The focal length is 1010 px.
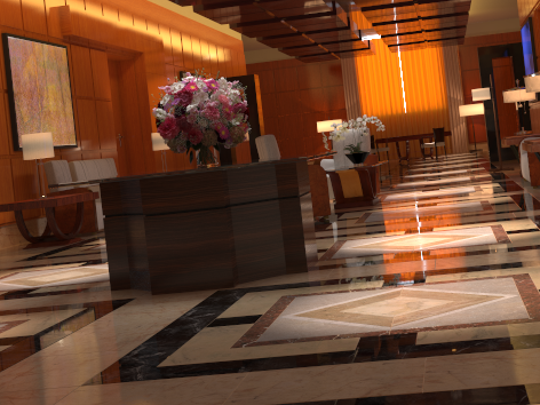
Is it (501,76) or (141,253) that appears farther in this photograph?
(501,76)

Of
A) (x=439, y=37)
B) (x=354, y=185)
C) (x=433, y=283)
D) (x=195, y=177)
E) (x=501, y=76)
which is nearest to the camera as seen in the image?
(x=433, y=283)

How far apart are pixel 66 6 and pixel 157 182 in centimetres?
886

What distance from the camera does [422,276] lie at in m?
5.76

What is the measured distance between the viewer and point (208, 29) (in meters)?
23.7

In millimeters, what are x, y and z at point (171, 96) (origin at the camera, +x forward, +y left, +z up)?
(6741, 655, 704)

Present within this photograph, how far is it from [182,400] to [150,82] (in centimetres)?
1489

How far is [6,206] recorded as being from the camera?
1118 centimetres

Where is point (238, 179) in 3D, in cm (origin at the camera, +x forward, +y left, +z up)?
(638, 20, 15)

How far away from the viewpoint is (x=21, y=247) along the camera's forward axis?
11.9 m

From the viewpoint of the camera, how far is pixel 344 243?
8.14 m

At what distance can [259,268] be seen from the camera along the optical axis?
6.46 m

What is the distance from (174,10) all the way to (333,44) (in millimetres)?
5856

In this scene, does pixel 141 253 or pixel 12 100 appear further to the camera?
pixel 12 100

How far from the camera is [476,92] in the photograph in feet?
55.4

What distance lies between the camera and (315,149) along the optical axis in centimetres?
3392

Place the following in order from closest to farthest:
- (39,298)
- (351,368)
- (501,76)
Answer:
(351,368), (39,298), (501,76)

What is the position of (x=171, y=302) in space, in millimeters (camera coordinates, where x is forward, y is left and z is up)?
(5915, 564, -570)

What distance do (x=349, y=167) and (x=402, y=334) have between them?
307 inches

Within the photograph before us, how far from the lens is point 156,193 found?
6.27 m

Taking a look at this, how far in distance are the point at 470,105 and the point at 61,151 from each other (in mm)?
20152

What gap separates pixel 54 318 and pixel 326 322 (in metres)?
1.87

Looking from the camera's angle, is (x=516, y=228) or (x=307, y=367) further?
(x=516, y=228)
